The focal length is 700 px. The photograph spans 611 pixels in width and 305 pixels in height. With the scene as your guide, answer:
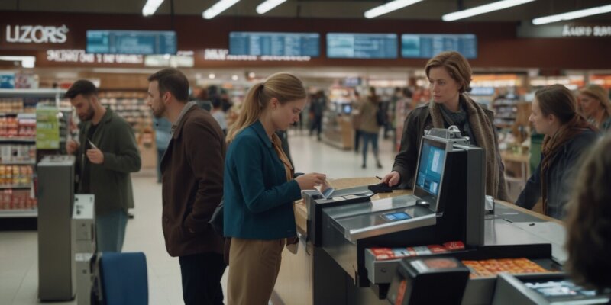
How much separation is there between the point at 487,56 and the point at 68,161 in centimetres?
1009

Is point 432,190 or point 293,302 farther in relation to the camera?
point 293,302

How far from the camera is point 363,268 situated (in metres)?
2.41

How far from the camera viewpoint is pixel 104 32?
1173 cm

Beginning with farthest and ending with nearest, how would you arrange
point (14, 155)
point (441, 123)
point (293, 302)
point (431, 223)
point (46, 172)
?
1. point (14, 155)
2. point (46, 172)
3. point (293, 302)
4. point (441, 123)
5. point (431, 223)

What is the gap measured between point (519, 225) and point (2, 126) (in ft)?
21.0

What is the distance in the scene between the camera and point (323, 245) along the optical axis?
3000 millimetres

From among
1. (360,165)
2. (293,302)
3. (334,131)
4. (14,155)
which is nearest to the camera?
(293,302)

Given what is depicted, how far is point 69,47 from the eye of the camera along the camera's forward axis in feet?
38.2

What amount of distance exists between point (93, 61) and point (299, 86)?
10482mm

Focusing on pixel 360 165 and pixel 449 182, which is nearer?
pixel 449 182

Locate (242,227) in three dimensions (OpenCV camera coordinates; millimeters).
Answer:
(-252, 301, 2803)

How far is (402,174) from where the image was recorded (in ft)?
11.6

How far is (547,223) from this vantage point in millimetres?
2893

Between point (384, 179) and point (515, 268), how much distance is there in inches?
43.9

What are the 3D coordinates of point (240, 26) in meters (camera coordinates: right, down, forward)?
(-1.19, -2.30, 12.73)

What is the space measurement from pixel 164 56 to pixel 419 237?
11590 millimetres

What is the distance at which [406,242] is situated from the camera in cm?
240

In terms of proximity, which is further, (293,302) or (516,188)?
(516,188)

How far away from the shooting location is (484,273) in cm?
218

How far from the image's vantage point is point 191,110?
336 cm

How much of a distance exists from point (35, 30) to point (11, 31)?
0.36 m

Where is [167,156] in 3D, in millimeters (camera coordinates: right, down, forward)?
(-664, 20, 3379)
